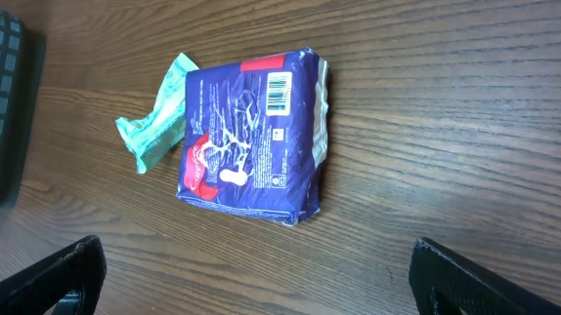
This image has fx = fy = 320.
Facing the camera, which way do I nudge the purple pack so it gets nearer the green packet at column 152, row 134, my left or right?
Right
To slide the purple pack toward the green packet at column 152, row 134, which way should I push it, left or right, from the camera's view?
Left
